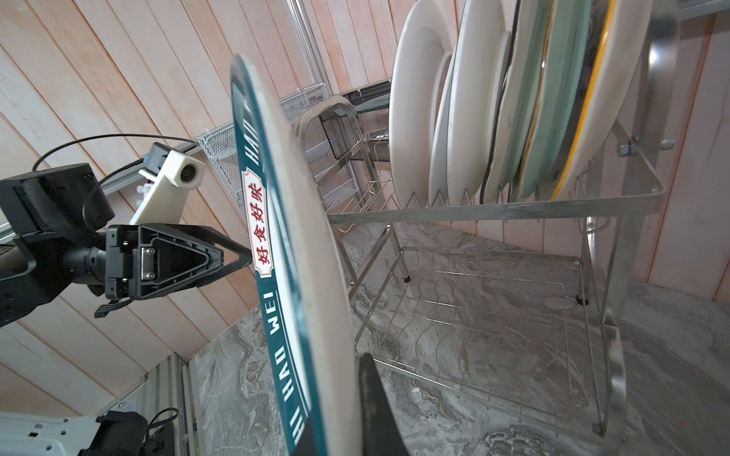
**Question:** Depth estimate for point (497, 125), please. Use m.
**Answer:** 0.174 m

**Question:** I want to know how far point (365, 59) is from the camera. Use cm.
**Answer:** 65.4 cm

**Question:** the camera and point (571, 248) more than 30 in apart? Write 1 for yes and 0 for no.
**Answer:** 0

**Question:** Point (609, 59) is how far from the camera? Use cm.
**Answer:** 13.1 cm

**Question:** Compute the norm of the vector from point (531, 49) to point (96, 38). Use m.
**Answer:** 0.763 m

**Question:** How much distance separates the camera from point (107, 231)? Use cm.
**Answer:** 23.4 cm

